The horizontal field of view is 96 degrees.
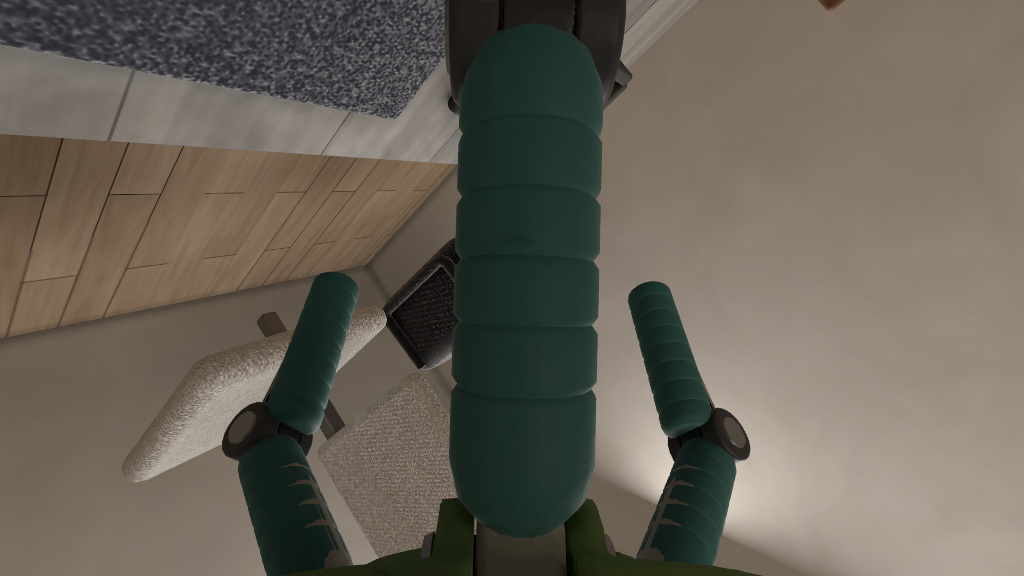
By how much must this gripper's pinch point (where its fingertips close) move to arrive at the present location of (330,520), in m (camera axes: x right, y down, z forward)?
(-0.033, 0.066, -0.036)

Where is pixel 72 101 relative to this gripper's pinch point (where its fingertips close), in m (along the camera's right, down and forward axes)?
(-0.178, -0.057, 0.063)

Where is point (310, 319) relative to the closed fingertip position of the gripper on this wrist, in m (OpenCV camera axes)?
(-0.053, 0.029, 0.000)

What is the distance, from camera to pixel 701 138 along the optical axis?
1.760m

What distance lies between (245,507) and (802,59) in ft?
8.004

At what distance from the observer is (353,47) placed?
0.798ft

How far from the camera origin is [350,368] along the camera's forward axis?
7.313ft

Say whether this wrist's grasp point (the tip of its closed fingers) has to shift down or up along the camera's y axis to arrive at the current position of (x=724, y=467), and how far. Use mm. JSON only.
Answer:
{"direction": "down", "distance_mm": 62}

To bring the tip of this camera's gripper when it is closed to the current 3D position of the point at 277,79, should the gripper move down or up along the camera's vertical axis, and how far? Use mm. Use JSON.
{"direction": "up", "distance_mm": 84}

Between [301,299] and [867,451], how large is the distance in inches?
96.31

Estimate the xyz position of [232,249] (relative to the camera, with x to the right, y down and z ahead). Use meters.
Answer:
(-1.050, -0.145, 1.750)

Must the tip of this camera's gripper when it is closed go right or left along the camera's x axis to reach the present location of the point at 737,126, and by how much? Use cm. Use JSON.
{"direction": "right", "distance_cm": 82.6}

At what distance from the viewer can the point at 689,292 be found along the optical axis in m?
1.888

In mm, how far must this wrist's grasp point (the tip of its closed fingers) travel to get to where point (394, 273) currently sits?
2574

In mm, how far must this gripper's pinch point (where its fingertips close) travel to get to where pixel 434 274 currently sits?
1403

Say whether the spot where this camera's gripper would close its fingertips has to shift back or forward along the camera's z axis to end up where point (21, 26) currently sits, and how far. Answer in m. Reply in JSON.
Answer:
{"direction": "forward", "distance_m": 0.023}

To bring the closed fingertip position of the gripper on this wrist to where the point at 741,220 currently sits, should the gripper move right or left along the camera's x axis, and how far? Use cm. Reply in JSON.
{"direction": "right", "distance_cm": 86.6}

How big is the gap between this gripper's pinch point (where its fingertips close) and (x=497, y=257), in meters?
0.092

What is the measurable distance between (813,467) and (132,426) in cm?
242.8

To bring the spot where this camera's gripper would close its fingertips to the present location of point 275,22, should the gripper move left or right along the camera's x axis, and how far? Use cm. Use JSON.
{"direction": "left", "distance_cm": 10.1}
